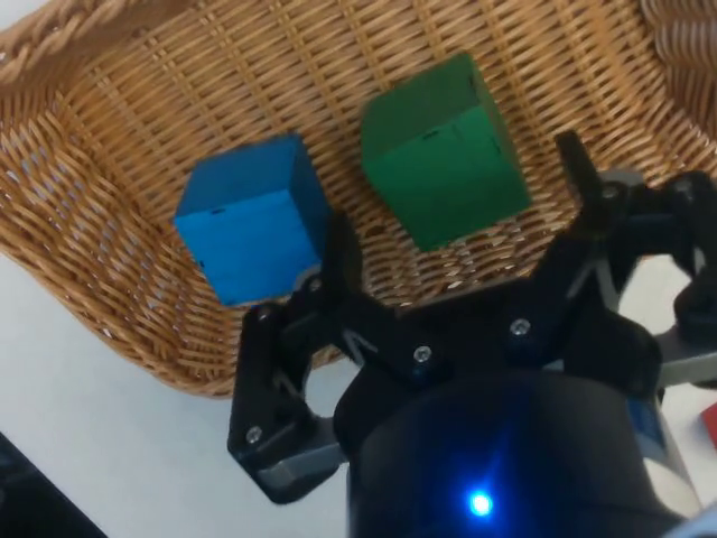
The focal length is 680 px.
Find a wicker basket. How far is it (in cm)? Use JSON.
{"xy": [122, 167], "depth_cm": 32.0}
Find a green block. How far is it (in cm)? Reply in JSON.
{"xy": [444, 152], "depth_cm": 25.7}
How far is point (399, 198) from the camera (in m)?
0.272
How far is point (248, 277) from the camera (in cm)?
29.0
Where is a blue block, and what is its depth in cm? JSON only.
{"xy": [255, 220], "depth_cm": 27.3}
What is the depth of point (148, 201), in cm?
33.1
